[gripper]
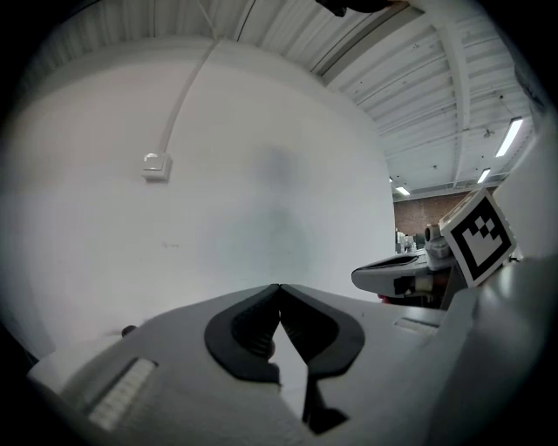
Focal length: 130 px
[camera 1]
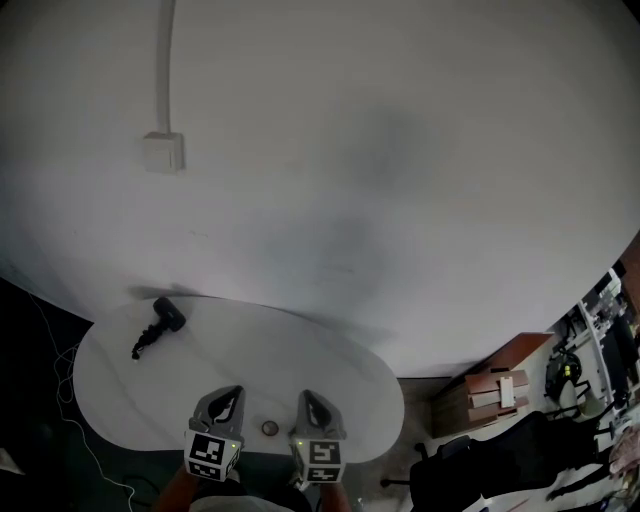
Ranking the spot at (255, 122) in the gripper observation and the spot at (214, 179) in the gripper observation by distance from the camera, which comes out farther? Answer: the spot at (255, 122) in the gripper observation
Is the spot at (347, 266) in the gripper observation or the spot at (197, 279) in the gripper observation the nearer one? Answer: the spot at (197, 279) in the gripper observation
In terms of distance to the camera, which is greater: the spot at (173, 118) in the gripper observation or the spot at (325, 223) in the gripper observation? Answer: the spot at (325, 223) in the gripper observation
